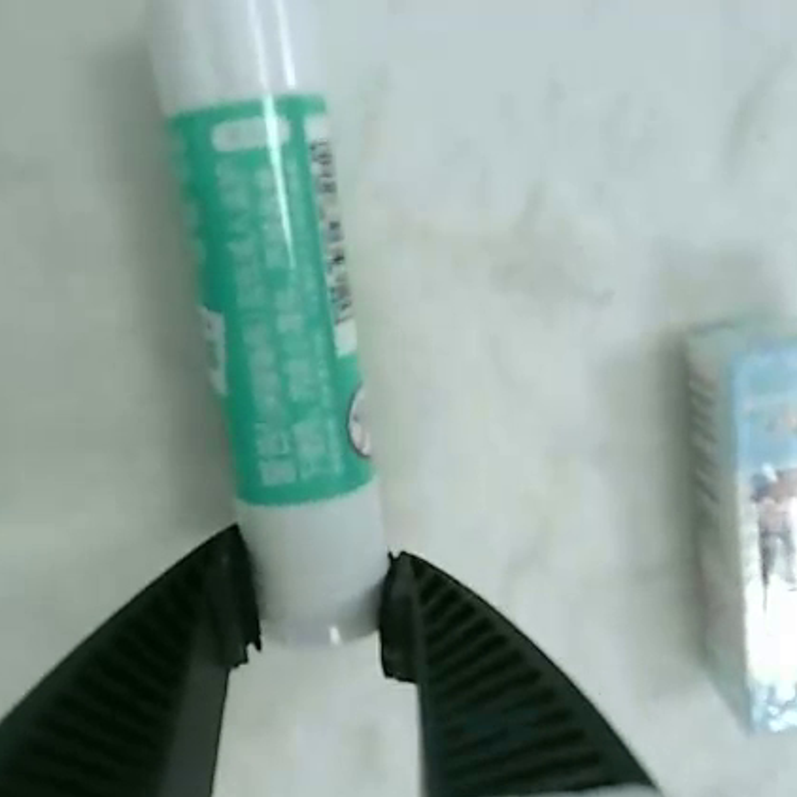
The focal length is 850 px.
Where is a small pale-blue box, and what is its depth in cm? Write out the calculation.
Pixel: (765, 520)
Endpoints: (770, 323), (770, 731)
Apparent size = 731 - 323 = 408 px
Real size ≈ 5.9 cm
Depth = focal length * real size / apparent size = 850 * 5.9 / 408 = 12.3 cm
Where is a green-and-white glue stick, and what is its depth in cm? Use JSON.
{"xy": [280, 322], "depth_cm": 11.1}
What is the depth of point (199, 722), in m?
0.10
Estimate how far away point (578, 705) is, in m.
0.10
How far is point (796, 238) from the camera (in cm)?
11.5
